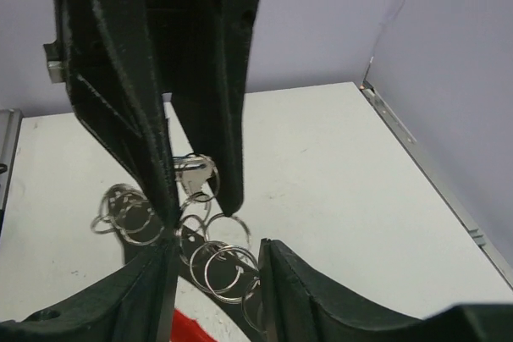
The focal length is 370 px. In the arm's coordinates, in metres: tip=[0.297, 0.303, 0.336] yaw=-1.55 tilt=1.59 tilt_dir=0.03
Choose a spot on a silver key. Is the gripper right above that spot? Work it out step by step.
Silver key: at (197, 173)
Going straight down, the gripper lands: below the picture
Error right in the picture ≈ -0.009 m
Error up in the picture ≈ 0.027 m
Picture right, in the arm's axes = (cos(yaw), sin(yaw)) = (cos(-1.55), sin(-1.55)) = (0.021, -1.000)
Picture up, in the arm's axes = (-sin(yaw), cos(yaw)) = (1.000, 0.021)
Move = error right * picture right + error up * picture up = -0.009 * (0.021, -1.000) + 0.027 * (1.000, 0.021) = (0.027, 0.010) m
Goal = tip + move = (0.297, 0.303) + (0.027, 0.010) = (0.324, 0.313) m
Distance to move = sqrt(0.027^2 + 0.010^2) = 0.029 m
Lined up (within 0.02 m)? 0.029 >= 0.02, so no
